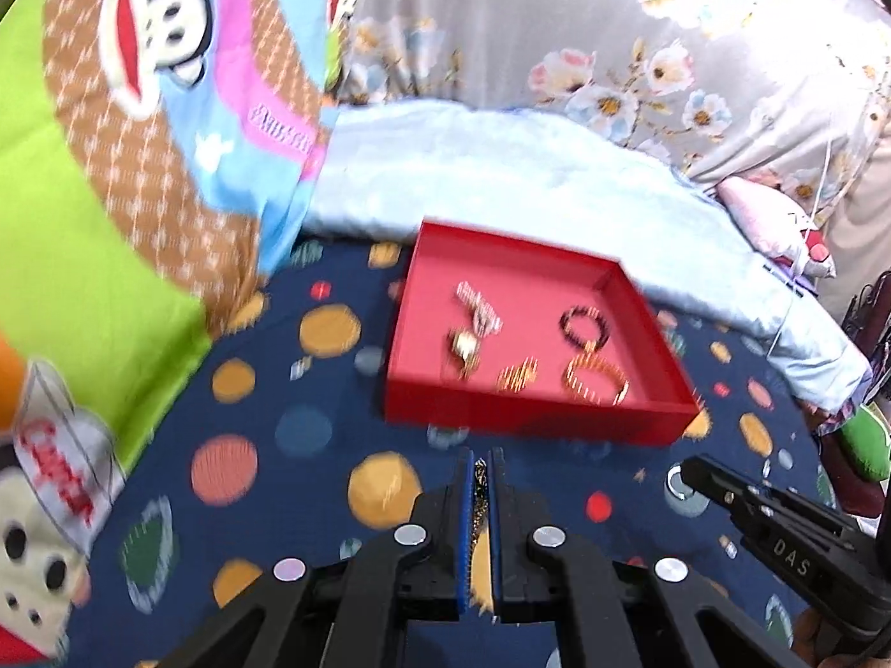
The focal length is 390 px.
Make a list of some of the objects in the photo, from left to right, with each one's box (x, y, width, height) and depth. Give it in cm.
red box: [385, 221, 314, 224], 44.0 cm
gold hair claw clip: [496, 357, 42, 36], 32.5 cm
orange beaded bracelet: [563, 351, 67, 54], 36.0 cm
pink pillow: [716, 177, 120, 101], 84.2 cm

